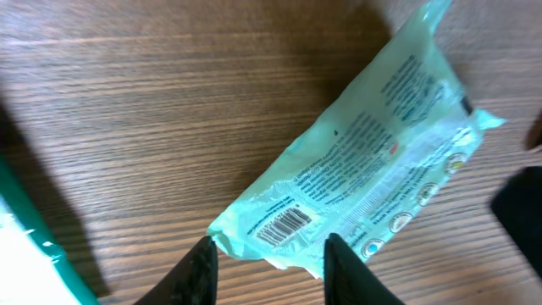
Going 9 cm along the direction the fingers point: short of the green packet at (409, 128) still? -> no
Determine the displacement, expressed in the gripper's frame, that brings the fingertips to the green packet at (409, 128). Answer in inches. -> 2.3 in right, 1.2 in up, 1.4 in forward
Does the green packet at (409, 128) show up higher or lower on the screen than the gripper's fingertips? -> higher
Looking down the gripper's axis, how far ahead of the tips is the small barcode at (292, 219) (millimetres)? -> approx. 26 mm
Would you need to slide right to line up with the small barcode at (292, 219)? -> yes
